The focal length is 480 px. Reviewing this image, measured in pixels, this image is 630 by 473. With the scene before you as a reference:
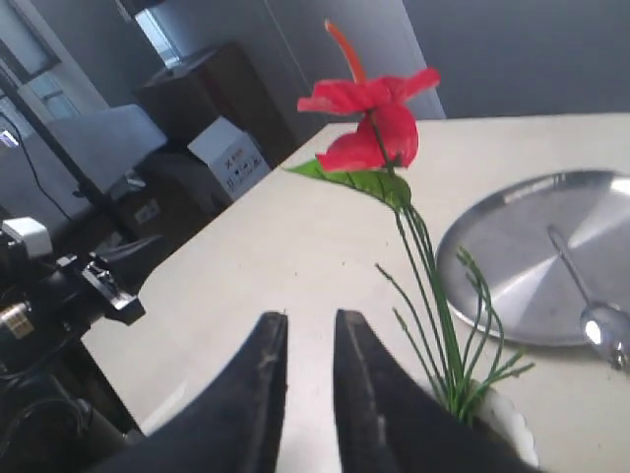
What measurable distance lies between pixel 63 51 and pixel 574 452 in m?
2.706

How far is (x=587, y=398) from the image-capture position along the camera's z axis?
39.2 cm

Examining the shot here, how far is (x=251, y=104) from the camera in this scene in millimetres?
2248

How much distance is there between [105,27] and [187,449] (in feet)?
9.244

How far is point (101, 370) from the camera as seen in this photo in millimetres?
765

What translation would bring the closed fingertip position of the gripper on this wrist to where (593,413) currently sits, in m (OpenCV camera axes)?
(0.218, 0.121, 0.261)

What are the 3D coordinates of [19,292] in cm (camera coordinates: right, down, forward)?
(-25.4, 6.5, 42.3)

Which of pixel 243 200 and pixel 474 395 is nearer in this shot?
pixel 474 395

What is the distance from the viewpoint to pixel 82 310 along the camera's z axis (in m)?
0.448

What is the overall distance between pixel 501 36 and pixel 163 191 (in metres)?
1.952

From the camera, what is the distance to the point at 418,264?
24.25 inches

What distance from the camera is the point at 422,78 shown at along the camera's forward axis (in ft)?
1.003

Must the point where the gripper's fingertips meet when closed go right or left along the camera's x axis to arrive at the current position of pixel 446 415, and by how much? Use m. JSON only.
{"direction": "right", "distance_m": 0.021}

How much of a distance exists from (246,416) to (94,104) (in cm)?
278.8

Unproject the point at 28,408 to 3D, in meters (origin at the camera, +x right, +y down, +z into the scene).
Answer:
(-0.239, 0.160, 0.409)

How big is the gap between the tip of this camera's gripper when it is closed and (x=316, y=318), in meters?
0.509

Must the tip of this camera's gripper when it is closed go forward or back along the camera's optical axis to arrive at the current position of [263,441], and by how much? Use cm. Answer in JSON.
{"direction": "back", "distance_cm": 5.0}

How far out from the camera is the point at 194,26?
2286 millimetres

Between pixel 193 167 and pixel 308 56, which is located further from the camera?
pixel 193 167

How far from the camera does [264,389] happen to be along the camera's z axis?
0.081 meters

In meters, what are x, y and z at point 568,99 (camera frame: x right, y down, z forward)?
(0.532, -0.246, 1.023)

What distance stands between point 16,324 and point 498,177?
59.1 centimetres

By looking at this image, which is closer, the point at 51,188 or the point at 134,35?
the point at 51,188

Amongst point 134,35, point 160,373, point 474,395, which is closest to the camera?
point 474,395

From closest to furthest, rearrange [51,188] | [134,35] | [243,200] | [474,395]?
[474,395]
[243,200]
[51,188]
[134,35]

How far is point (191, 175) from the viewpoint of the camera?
7.391 ft

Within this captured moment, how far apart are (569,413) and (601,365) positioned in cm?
5.3
